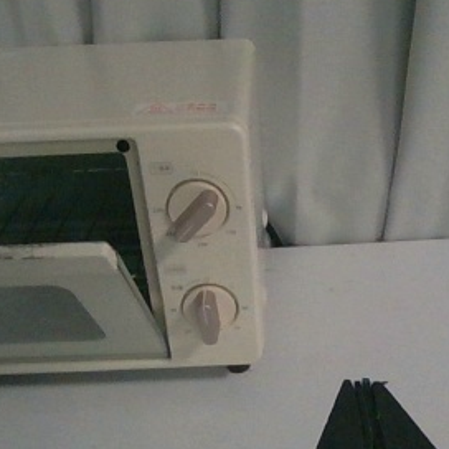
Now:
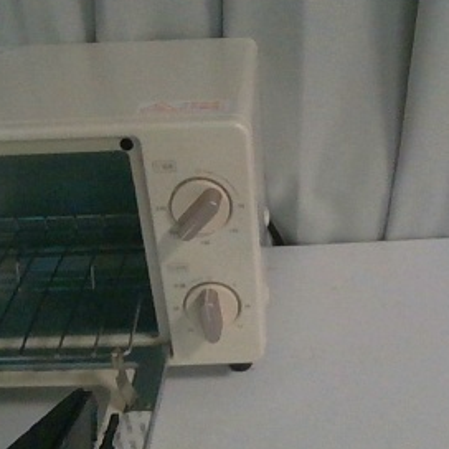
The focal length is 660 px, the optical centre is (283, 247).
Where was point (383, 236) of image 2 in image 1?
[382, 237]
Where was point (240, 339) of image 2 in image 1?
[237, 340]
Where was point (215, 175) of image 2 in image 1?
[212, 177]
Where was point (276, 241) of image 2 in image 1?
[274, 242]
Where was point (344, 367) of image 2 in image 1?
[342, 368]
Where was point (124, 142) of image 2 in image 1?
[121, 144]
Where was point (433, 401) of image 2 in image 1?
[432, 402]
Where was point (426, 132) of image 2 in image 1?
[424, 133]
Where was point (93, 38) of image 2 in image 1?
[90, 40]
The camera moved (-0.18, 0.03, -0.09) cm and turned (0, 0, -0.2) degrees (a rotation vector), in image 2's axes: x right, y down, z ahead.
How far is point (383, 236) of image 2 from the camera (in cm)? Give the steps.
Match in image 1: (382, 237)
Lens distortion: small
With the camera's turn undone = (382, 237) rotated by (0, 0, 0.2) degrees = (382, 237)
Parallax in x = 382 - 383 = -1 px, too small to triangulate
Estimated depth ~ 65.4 cm
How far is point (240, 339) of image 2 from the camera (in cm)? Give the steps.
Match in image 1: (237, 340)
Lens distortion: small
With the camera's turn undone = (237, 340) rotated by (0, 0, 0.2) degrees = (237, 340)
Parallax in x = 237 - 240 = -3 px, too small to triangulate
Estimated depth ~ 44.7 cm
